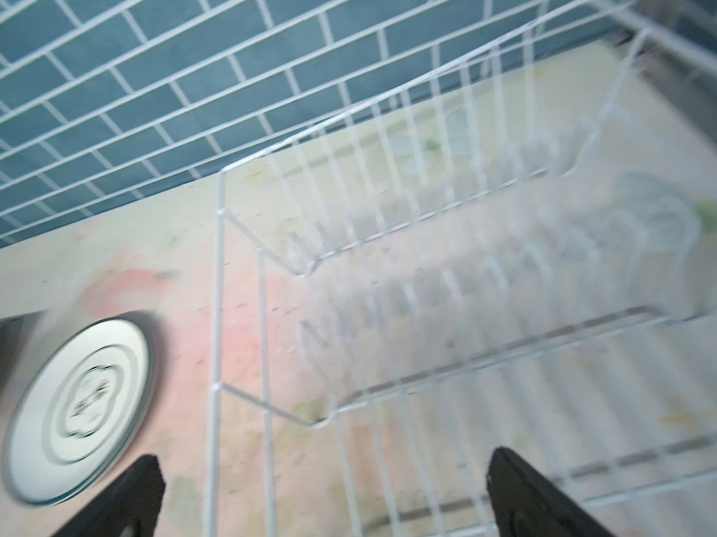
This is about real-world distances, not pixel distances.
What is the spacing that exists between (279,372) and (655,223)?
33.7cm

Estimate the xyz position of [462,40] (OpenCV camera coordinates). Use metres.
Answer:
(0.128, -0.273, 0.456)

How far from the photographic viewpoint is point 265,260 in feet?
1.289

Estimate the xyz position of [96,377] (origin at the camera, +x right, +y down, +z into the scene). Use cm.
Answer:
(-31.5, 12.3, 36.3)

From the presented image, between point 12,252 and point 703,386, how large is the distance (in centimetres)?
96.7

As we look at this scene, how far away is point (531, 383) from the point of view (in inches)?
10.18

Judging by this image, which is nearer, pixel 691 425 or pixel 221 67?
pixel 691 425

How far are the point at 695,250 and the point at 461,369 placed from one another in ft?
0.630

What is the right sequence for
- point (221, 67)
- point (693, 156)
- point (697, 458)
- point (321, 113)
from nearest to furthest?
point (697, 458) < point (693, 156) < point (221, 67) < point (321, 113)

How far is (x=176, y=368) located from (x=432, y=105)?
1.439 feet

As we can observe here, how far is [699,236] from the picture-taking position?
289mm

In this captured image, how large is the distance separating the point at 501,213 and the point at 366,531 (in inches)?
11.02

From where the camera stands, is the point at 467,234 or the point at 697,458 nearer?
the point at 697,458

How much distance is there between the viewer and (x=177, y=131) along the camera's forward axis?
0.497 metres

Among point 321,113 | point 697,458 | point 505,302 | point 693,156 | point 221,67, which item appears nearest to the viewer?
point 697,458

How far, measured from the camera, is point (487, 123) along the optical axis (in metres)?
0.415

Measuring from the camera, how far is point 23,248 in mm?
577

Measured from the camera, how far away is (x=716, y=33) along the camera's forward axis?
40.2 cm

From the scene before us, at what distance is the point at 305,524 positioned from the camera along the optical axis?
24.1 centimetres

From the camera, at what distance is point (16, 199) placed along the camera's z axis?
0.554 metres

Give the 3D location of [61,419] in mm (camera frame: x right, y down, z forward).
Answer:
(-343, 164, 344)

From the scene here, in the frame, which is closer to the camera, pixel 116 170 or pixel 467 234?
pixel 467 234

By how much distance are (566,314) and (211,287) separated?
358mm
